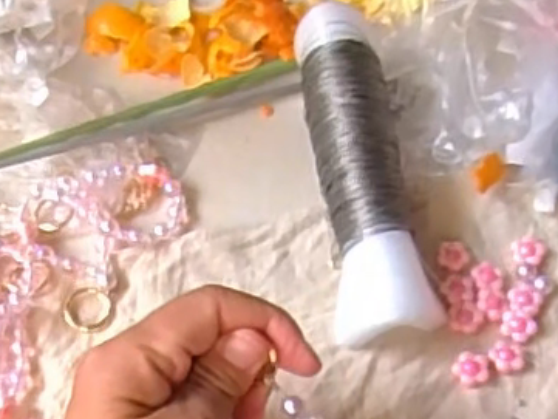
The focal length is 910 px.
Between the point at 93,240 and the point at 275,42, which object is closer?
the point at 93,240

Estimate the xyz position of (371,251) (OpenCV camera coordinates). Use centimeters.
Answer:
(4.1, 1.9, 42.2)

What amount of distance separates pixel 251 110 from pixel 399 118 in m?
0.080

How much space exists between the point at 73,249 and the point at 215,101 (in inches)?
4.69

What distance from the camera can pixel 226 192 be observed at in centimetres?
47.6

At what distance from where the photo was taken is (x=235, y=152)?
1.612ft

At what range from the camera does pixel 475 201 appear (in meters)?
0.468

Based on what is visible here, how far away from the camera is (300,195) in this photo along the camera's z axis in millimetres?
473

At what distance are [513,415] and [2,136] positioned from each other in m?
0.297

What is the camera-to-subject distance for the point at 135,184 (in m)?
0.467

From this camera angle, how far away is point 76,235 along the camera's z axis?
454mm

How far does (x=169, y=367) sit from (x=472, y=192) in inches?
8.38

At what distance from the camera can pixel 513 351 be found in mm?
423

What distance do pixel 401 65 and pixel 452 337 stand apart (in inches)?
6.49

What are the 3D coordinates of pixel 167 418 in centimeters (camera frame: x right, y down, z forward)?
(-3.8, 7.1, 30.3)

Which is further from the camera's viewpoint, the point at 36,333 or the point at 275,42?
the point at 275,42

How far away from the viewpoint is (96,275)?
0.434m

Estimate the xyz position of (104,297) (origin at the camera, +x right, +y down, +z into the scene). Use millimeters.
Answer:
(-85, 43, 432)

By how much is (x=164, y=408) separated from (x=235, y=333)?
0.131ft

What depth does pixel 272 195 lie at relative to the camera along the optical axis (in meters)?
0.475
